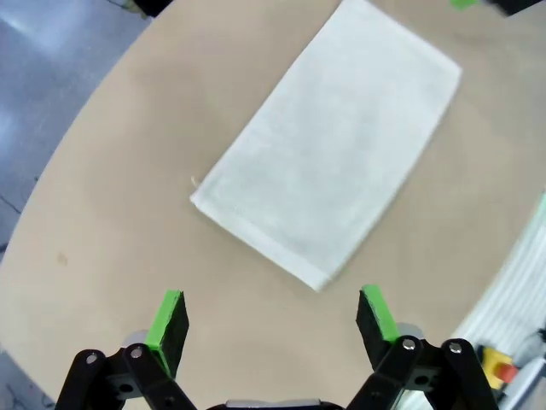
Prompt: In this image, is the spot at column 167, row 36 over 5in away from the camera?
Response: Yes

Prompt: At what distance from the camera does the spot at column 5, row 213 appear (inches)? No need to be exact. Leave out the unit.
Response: 48

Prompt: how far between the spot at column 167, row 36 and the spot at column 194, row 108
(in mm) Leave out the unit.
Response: 112

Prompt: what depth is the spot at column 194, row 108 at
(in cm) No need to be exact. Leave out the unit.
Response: 34

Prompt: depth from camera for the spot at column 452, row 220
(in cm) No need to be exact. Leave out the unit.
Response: 36

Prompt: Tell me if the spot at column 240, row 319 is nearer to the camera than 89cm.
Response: Yes

